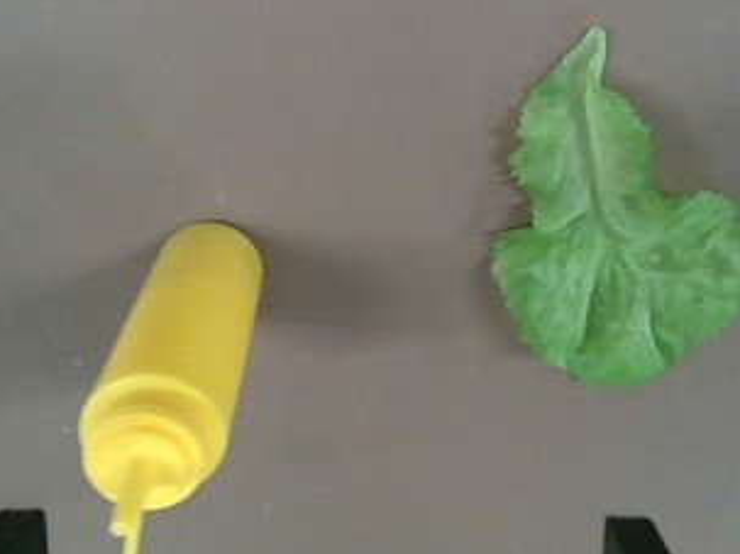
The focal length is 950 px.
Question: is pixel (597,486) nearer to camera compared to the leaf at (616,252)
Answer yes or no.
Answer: no

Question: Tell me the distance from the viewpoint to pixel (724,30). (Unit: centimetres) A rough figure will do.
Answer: 39

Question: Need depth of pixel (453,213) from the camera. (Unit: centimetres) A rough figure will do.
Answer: 43

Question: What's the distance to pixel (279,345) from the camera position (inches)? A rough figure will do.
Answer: 18

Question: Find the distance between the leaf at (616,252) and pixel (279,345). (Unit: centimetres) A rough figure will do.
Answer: 16

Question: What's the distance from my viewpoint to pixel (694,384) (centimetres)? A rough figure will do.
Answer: 47

